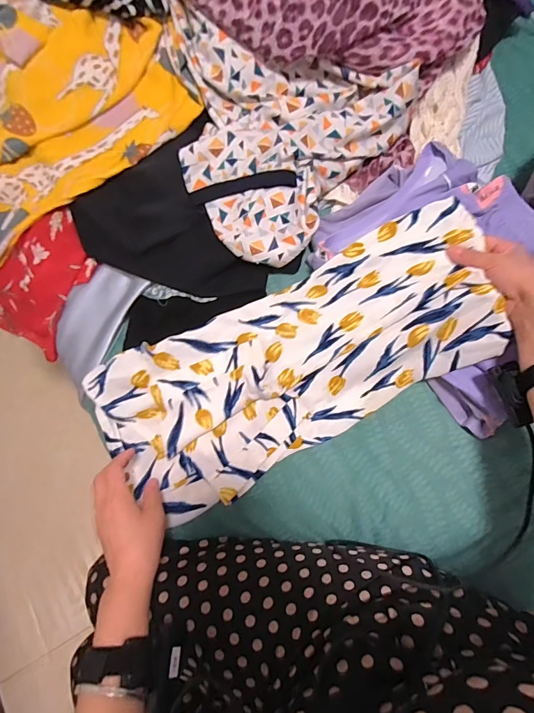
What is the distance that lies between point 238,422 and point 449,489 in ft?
0.915

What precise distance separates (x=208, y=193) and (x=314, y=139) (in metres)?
0.167

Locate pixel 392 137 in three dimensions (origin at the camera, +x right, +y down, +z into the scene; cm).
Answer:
(18.5, -32.3, 58.1)

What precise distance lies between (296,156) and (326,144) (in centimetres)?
5.0

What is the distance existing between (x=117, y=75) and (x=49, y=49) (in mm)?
93

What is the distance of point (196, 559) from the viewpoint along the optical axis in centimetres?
46.8

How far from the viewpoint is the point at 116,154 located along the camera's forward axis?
0.557 m

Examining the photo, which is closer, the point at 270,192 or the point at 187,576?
the point at 187,576

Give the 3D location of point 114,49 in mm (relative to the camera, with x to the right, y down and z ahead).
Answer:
(-208, -419, 538)

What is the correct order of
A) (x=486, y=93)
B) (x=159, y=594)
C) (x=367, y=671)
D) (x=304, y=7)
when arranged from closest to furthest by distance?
1. (x=367, y=671)
2. (x=159, y=594)
3. (x=304, y=7)
4. (x=486, y=93)

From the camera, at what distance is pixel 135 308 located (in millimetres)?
560

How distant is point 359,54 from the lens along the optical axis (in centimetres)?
53.5

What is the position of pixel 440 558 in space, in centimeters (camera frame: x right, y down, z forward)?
(21.5, 24.9, 48.7)

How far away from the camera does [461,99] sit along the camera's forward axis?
2.011 feet

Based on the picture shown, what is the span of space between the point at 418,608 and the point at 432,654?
0.037 m

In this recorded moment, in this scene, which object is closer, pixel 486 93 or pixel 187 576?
pixel 187 576

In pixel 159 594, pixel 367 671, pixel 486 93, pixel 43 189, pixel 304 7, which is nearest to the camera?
pixel 367 671

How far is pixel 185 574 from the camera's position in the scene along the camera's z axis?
0.452 metres

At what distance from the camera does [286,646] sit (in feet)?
1.311

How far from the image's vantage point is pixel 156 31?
1.756 ft

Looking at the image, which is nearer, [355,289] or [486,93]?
[355,289]

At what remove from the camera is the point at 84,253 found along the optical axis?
1.916 ft

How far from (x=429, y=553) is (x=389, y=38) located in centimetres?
68.0
